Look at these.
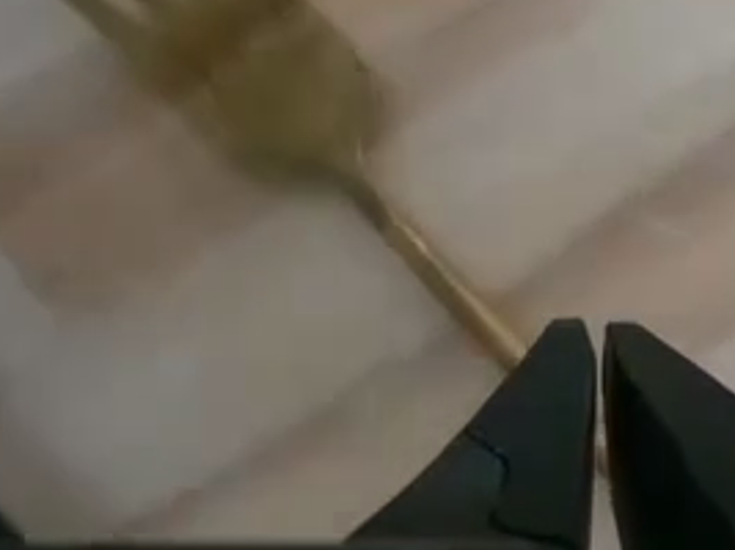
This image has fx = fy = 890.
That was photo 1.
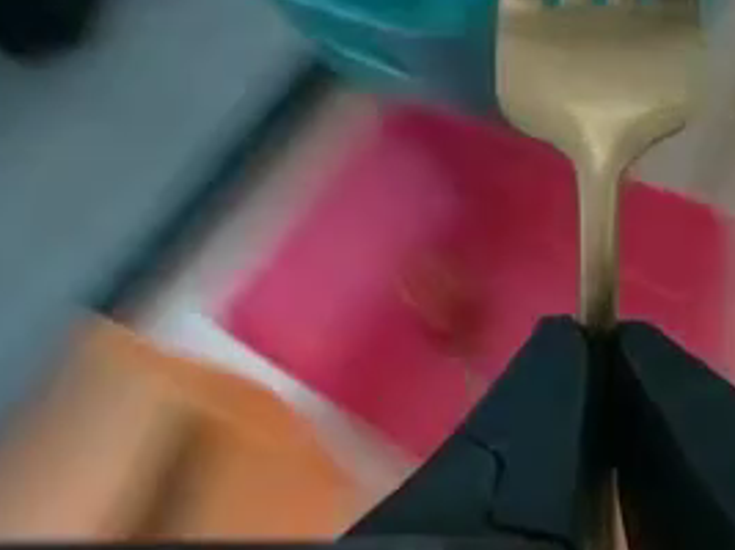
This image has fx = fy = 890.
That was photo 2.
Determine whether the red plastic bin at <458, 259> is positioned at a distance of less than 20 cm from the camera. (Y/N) N
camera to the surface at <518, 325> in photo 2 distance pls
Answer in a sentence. The depth at the surface at <518, 325> in photo 2 is 38.1 cm.
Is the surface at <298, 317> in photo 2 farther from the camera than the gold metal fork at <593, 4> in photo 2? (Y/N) Y
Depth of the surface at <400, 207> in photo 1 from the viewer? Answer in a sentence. The z-distance from the camera to the surface at <400, 207> in photo 1 is 14.2 cm.
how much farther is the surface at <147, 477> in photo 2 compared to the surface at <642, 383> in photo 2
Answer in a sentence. The additional distance from the camera to the surface at <147, 477> in photo 2, beyond the surface at <642, 383> in photo 2, is 33.0 cm.
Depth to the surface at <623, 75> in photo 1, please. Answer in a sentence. The range from the camera to the surface at <623, 75> in photo 1 is 13.1 cm.
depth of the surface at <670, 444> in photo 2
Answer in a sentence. By my estimate, the surface at <670, 444> in photo 2 is 7.4 cm from the camera.
